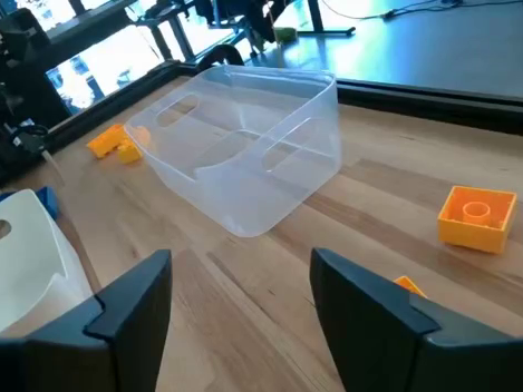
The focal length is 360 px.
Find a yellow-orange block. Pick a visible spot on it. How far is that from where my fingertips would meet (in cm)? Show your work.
Where the fingertips would meet: at (243, 263), depth ≈ 10.9 cm
Yellow-orange block: at (475, 218), depth ≈ 20.7 cm
Ahead = object depth - fingertip depth = 20.7 - 10.9 = 9.8 cm
Right of the fingertips ≈ 14.4 cm
Down from the fingertips ≈ -0.9 cm
Straight-line distance = sqrt(ahead^2 + right^2 + down^2) = sqrt(9.8^2 + 14.4^2 + (-0.9)^2) = 17.4 cm
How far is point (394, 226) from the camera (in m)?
0.254
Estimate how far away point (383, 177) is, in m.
0.294
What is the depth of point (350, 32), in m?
3.243
